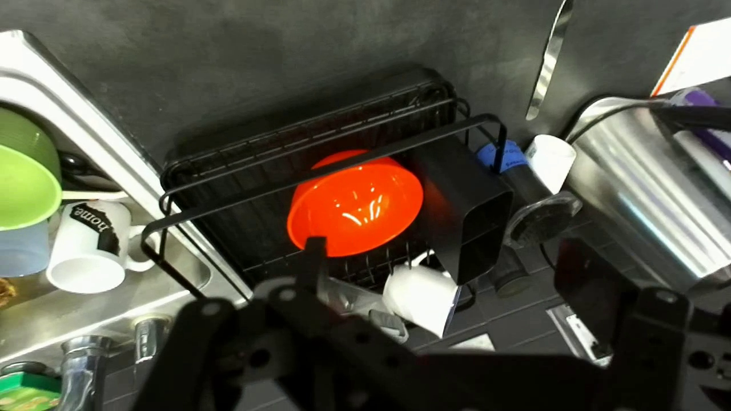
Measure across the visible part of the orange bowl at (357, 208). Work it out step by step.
Actual span: about 13.8 cm
Edges: (288, 232), (421, 188)
Span in pixels = sqrt((421 - 288)^2 + (232 - 188)^2) = 140 px
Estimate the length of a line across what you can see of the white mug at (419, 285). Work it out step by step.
Actual span: about 9.6 cm
Edges: (393, 272), (455, 305)
Span in pixels = sqrt((455 - 393)^2 + (305 - 272)^2) = 70 px
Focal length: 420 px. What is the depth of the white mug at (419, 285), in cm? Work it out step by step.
Distance from the camera = focal length * actual span / span in pixels = 420 * 9.6 / 70 = 57.6 cm
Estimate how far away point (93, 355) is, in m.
0.599
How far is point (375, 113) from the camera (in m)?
0.391
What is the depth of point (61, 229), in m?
0.553
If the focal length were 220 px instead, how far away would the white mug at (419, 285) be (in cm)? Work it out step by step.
Distance from the camera = focal length * actual span / span in pixels = 220 * 9.6 / 70 = 30.2 cm
